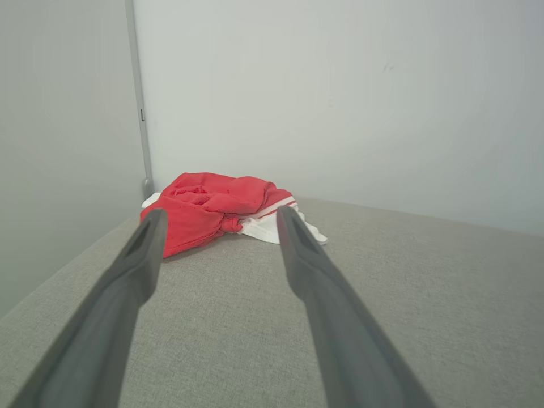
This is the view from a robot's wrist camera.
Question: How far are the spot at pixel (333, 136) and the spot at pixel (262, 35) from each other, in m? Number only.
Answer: 0.297

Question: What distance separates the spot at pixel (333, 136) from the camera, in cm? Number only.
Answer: 70.5

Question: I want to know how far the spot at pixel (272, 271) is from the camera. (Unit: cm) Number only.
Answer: 34.0

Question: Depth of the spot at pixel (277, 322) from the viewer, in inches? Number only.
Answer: 10.9

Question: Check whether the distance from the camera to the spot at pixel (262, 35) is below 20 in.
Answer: No.

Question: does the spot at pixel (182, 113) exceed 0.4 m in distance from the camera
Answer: Yes.

